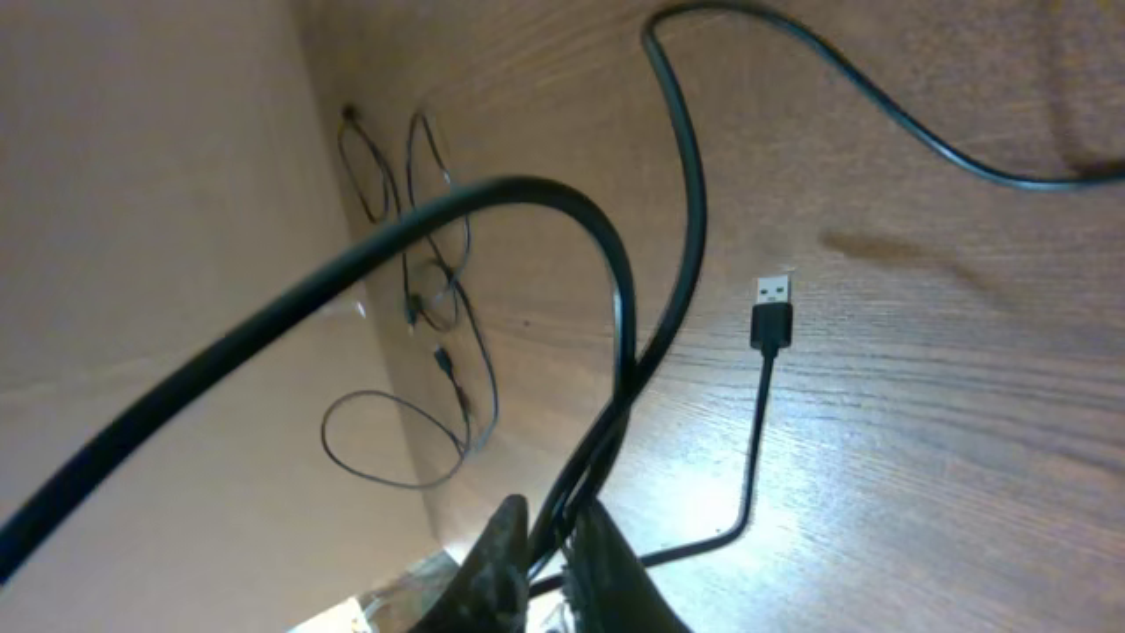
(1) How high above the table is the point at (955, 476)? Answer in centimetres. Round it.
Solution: Approx. 0 cm.
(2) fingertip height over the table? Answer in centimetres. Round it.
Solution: Approx. 16 cm.
